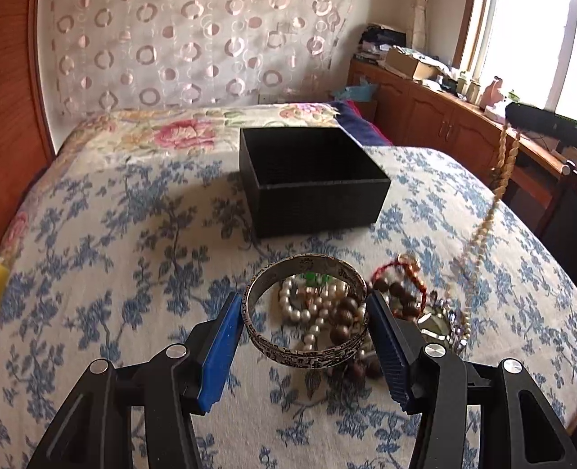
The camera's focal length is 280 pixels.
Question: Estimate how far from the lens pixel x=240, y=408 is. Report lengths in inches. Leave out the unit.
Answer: 5.7

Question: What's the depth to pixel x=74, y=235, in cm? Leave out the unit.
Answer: 22.9

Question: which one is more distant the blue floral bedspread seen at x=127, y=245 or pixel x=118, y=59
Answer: pixel x=118, y=59

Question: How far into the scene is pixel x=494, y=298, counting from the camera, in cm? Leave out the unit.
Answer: 22.0

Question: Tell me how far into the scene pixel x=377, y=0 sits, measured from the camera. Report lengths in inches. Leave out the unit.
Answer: 62.3

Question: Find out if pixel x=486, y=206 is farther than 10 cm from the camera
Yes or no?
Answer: yes

